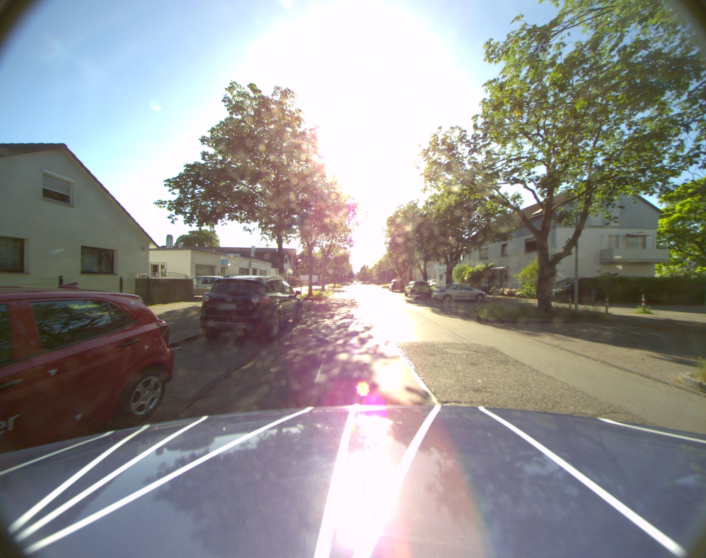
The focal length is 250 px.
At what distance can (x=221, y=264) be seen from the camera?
21.9 m

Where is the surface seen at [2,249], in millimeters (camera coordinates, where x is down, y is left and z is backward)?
(-1129, 12436, -8773)

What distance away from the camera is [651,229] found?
2080cm

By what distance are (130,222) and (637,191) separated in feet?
73.4

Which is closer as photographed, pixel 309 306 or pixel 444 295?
pixel 309 306

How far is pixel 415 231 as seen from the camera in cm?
2208

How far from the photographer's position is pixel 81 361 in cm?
217

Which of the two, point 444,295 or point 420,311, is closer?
point 420,311

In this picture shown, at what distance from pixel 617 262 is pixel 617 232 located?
9.12 feet

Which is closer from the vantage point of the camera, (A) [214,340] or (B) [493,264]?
(A) [214,340]

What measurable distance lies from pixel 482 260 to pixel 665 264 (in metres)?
15.3

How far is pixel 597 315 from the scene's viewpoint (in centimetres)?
987

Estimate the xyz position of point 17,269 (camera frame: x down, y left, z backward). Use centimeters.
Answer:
(-44, 1238, -911)

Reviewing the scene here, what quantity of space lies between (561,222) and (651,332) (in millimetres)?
5498

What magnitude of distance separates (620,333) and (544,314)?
2.34m

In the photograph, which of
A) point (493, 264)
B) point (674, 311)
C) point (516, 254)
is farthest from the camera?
point (493, 264)

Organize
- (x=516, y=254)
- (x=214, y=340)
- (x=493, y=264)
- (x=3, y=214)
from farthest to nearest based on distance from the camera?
(x=493, y=264) → (x=516, y=254) → (x=3, y=214) → (x=214, y=340)

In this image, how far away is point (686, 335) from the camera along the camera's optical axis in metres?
7.60

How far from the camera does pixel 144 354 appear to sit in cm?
279

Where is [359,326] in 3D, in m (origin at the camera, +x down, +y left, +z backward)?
(1.60, -0.17, -8.80)

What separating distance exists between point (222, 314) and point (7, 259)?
957cm

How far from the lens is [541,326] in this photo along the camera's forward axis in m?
9.37

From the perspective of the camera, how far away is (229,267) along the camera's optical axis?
77.3ft
